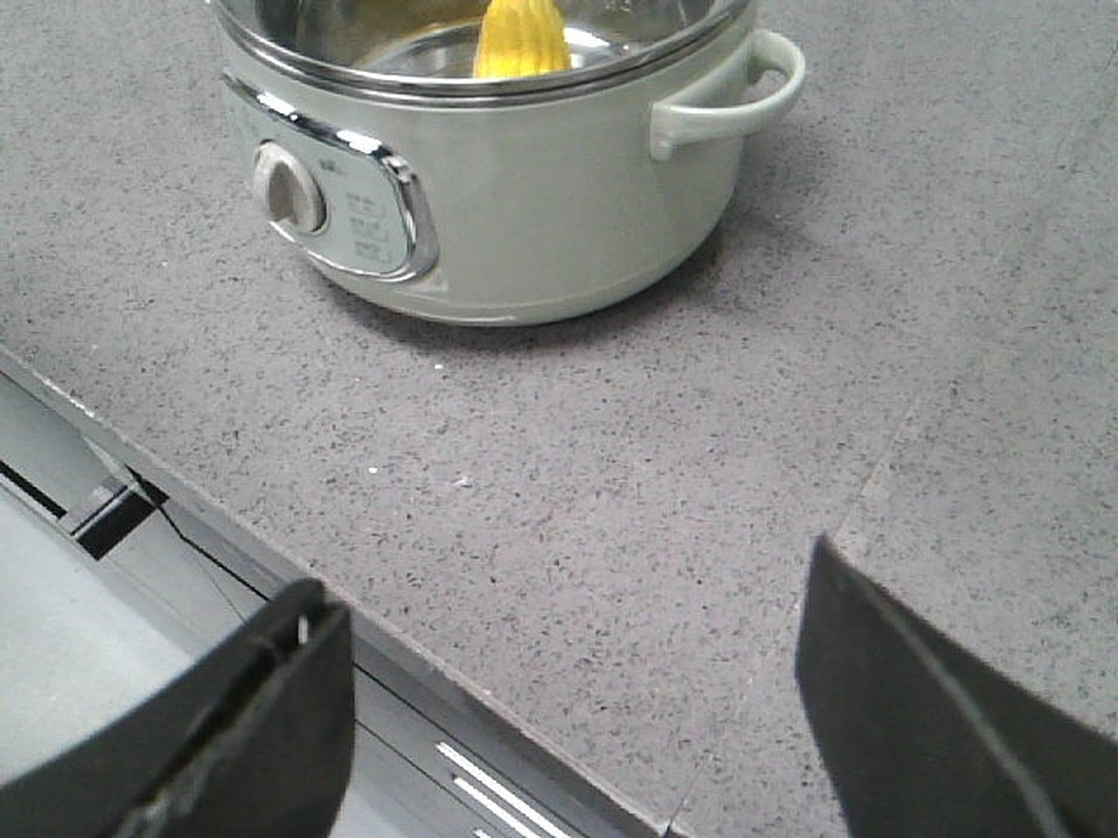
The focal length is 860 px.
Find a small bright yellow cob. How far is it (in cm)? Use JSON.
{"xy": [521, 42], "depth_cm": 41.8}
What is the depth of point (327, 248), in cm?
36.8
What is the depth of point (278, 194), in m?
0.360
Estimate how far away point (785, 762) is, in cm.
29.6
